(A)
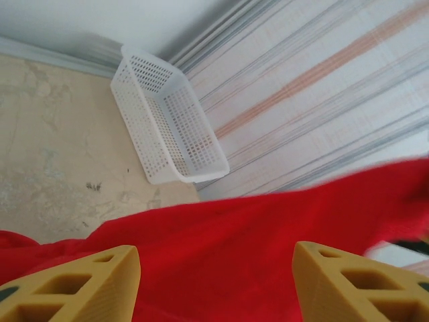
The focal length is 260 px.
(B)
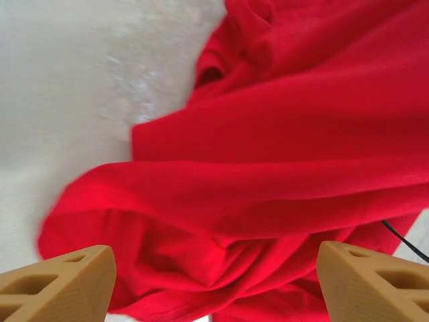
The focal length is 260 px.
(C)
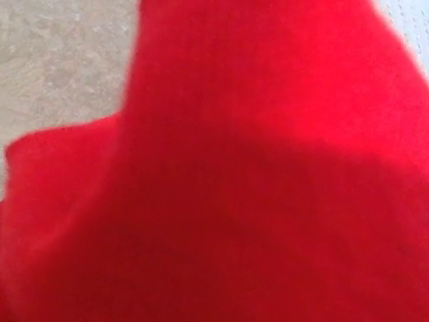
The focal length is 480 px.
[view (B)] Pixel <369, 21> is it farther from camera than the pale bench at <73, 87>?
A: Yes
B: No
B

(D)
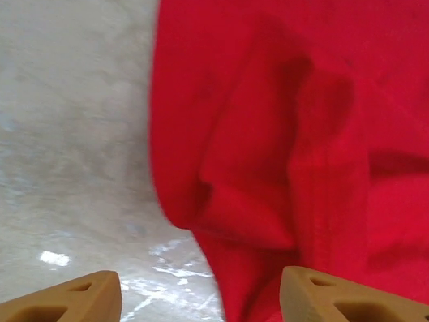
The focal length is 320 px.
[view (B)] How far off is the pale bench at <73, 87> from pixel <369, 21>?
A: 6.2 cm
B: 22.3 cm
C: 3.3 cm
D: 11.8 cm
B

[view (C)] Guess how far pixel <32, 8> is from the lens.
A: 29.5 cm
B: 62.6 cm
A

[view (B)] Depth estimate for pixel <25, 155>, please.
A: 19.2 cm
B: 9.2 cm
A

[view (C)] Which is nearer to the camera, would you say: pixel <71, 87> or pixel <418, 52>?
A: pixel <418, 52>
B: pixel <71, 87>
B

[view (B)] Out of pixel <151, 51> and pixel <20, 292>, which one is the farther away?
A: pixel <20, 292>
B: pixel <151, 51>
B

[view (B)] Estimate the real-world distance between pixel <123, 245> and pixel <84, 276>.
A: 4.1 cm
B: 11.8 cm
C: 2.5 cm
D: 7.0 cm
B

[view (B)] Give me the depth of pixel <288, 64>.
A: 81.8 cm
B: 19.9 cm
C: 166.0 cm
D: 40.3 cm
B

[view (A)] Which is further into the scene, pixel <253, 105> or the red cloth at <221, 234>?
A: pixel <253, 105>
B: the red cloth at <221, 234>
A

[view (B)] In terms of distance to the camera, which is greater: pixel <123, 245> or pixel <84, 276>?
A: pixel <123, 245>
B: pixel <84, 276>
A

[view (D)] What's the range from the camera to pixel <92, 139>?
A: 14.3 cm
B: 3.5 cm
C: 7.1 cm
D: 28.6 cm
A

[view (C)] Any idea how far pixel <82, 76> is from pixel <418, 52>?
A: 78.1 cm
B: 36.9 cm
B

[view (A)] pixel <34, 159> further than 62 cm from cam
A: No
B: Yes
A

